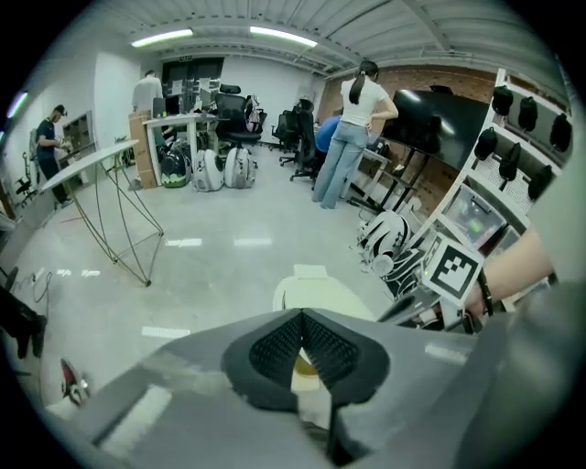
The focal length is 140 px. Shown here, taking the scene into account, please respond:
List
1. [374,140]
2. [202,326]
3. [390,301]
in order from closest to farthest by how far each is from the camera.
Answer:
[202,326] < [390,301] < [374,140]

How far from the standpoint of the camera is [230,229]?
0.986m

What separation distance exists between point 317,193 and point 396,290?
1262mm

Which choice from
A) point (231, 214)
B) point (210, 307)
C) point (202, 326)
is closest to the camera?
point (202, 326)

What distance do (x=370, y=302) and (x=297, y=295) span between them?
31.12 inches

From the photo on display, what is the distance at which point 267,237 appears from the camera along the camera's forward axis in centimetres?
102.2

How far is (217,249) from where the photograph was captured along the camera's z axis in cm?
82.8

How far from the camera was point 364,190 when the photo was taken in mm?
2219

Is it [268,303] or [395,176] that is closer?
[268,303]

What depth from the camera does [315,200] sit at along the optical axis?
1628 millimetres

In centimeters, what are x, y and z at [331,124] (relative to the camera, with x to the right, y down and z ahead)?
(44.0, -142.4, 141.7)

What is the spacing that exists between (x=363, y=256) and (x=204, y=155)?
174.3 cm

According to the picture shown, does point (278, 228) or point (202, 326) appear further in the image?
point (278, 228)

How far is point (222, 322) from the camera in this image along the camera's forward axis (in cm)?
54.3

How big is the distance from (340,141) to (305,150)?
54.5cm

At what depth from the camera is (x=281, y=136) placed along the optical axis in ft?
9.823

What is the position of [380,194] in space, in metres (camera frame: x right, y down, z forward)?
(1.313, -0.676, 1.927)

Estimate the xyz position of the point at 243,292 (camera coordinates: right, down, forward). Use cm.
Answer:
(-28.5, 29.3, 68.0)

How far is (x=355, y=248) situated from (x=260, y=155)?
284.3cm

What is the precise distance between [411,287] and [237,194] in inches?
68.34

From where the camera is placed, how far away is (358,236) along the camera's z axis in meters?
1.299

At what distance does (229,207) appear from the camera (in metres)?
1.178

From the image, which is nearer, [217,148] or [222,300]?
[222,300]
